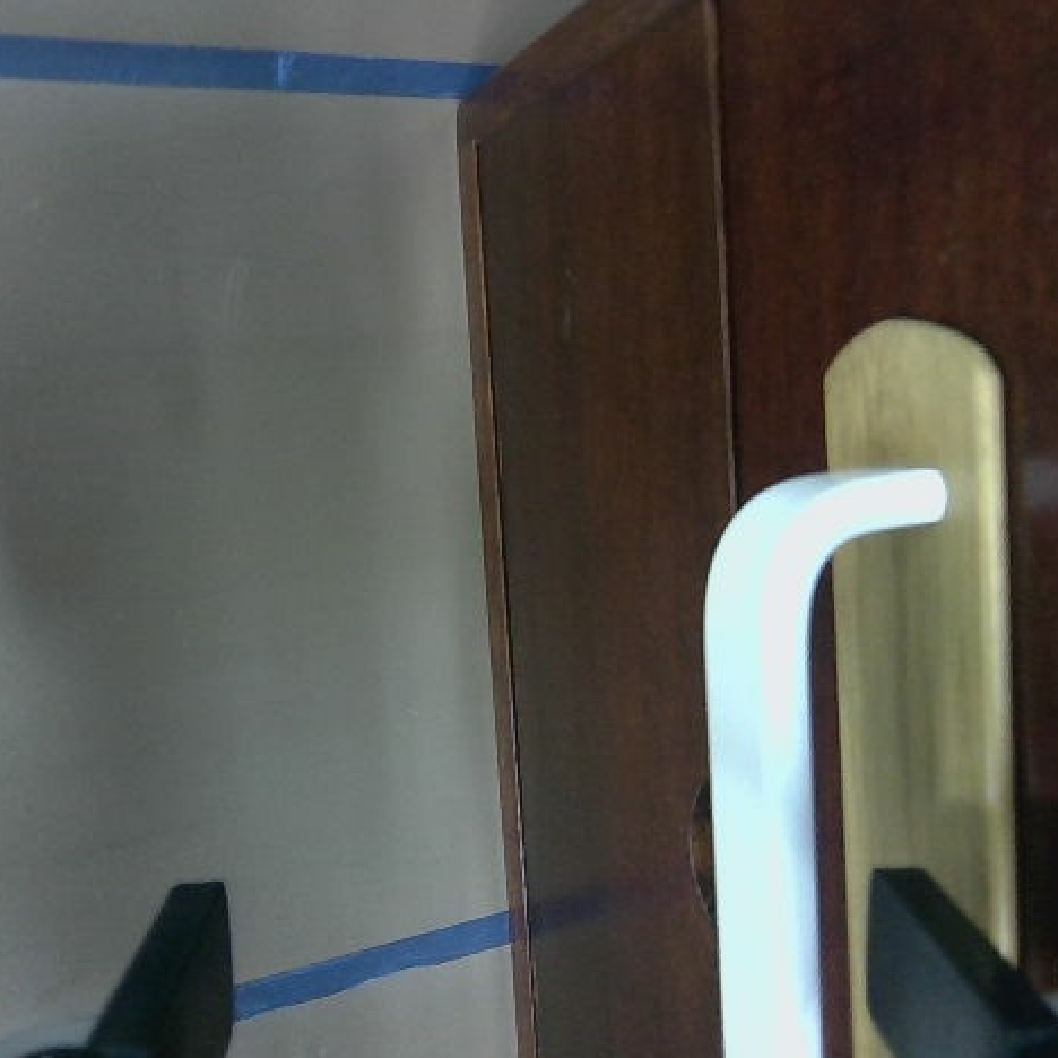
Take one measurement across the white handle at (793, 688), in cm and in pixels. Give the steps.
Physical size ≈ 7.5 cm
Opposite edges: (721, 1006), (842, 473)
Size in the image = √((842 - 721)² + (1006 - 473)²) = 547 px
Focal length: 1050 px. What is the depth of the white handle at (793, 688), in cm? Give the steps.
Depth = focal length × physical size / size in the image = 1050 × 7.5 / 547 = 14.4 cm
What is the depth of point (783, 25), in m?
0.17
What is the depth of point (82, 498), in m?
0.25
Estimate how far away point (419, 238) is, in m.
0.28
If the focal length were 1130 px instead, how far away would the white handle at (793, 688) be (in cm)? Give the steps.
Depth = focal length × physical size / size in the image = 1130 × 7.5 / 547 = 15.5 cm
